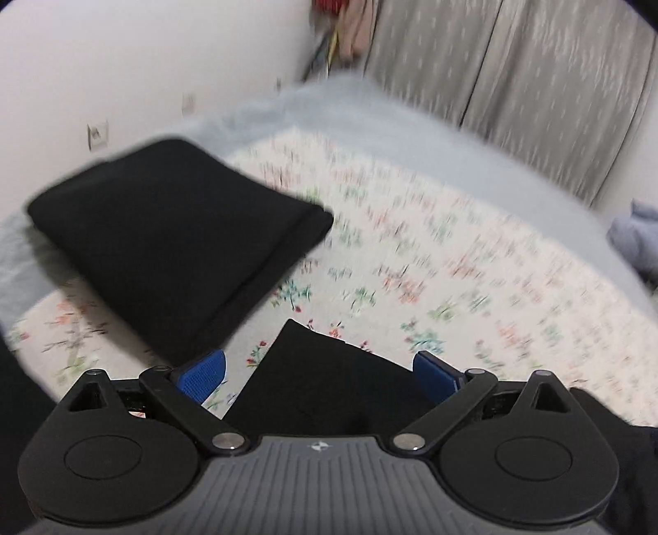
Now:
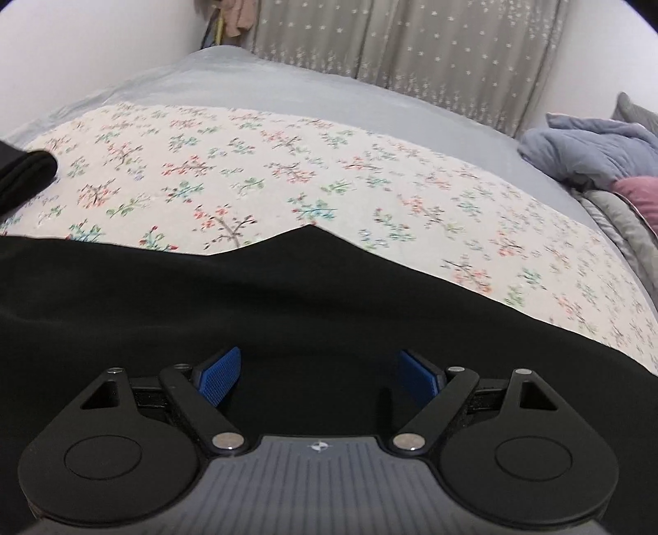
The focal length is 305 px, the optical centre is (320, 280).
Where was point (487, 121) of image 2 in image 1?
[570, 184]
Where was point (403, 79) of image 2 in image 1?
[502, 133]
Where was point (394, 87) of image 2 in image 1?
[493, 139]
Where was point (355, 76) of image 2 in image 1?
[460, 121]
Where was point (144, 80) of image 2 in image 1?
[307, 102]
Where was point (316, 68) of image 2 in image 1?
[423, 105]
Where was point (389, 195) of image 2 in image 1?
[579, 317]
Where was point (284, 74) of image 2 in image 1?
[433, 128]
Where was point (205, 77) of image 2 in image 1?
[370, 117]
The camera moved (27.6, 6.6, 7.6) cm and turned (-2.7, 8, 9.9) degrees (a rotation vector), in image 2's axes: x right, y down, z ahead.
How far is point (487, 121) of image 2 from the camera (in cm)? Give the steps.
Same point in image 1: (570, 184)
Lens distortion: too large to triangulate
Depth by eye: about 177.8 cm
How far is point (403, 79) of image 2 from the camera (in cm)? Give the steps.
Same point in image 1: (502, 133)
Lens distortion: too large to triangulate
Depth by eye: about 171.7 cm
